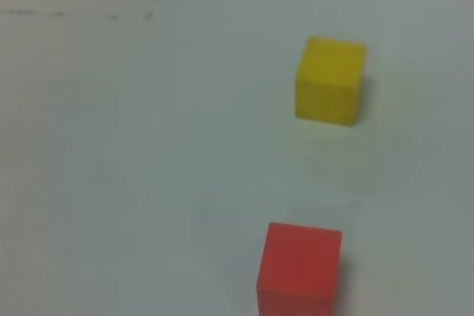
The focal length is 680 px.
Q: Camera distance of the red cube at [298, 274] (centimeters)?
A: 35.7 centimeters or so.
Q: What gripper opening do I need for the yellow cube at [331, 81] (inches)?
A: About 1.7 inches.
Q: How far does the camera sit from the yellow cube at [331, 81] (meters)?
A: The camera is 0.439 meters from the yellow cube at [331, 81].
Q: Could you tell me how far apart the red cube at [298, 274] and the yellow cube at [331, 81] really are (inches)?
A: Roughly 5.6 inches in a straight line.
